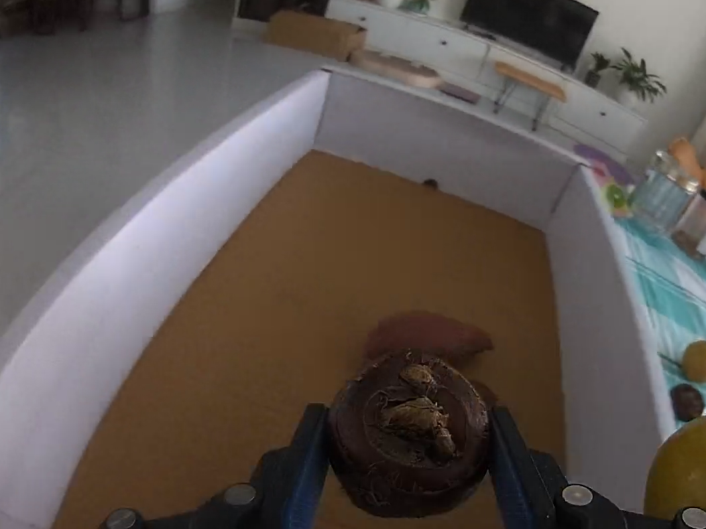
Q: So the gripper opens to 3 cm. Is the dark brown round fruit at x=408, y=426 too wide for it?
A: yep
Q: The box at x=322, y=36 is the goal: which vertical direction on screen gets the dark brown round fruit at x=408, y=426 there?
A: up
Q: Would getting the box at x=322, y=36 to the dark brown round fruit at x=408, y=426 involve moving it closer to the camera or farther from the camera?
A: closer
